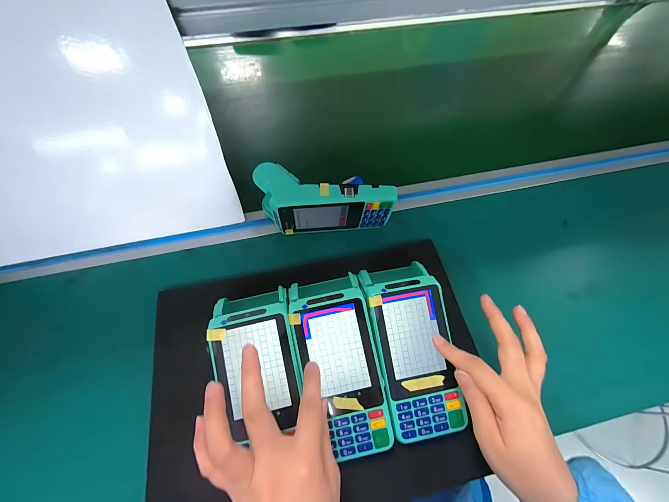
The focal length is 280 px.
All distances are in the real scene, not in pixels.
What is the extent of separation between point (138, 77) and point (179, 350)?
0.567 metres

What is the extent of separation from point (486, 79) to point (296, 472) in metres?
0.985

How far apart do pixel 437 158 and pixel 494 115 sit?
0.197 meters

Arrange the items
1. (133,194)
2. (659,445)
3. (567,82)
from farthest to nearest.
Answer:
(659,445), (567,82), (133,194)

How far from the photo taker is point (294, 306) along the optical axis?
0.278 m

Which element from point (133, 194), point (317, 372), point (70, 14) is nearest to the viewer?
point (317, 372)

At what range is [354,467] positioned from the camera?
267 millimetres

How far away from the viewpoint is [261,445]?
0.197 m

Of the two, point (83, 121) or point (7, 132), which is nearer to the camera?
point (7, 132)

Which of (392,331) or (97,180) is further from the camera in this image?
(97,180)

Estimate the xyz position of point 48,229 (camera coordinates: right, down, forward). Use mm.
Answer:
(-479, -37, 475)

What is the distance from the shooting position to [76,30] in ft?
1.552

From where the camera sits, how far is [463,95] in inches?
33.03

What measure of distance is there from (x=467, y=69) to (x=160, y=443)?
3.346ft

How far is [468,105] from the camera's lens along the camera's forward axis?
0.858 meters

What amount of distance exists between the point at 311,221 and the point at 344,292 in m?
0.118

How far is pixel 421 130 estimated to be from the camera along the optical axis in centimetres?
92.7

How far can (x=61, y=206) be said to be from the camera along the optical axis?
1.620ft

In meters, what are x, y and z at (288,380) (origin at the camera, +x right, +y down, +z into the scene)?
(-0.043, 0.120, 0.264)

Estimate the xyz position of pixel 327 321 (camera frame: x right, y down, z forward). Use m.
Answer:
(-0.007, 0.068, 0.273)

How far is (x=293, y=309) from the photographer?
0.276 meters

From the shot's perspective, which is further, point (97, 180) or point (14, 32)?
point (97, 180)

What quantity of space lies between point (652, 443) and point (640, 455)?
58mm
